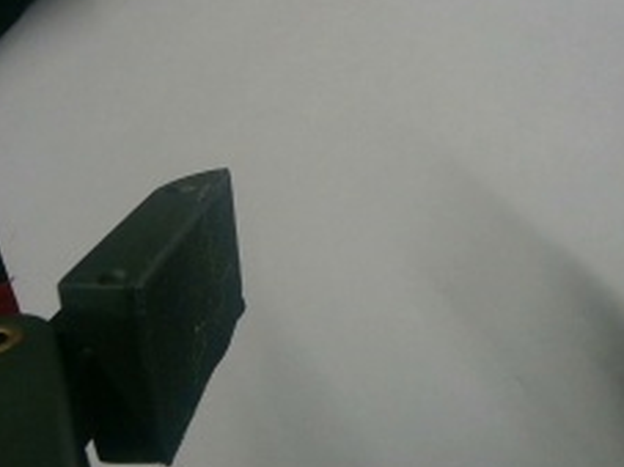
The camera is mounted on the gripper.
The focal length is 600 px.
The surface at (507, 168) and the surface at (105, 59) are 19.1 cm apart.
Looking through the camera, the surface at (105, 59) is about 26.9 cm away.
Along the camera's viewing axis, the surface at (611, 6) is 15.6 cm out.
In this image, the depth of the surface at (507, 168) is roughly 15.0 cm.
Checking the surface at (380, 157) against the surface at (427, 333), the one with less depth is the surface at (427, 333).
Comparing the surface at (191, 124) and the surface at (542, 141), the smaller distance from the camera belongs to the surface at (542, 141).
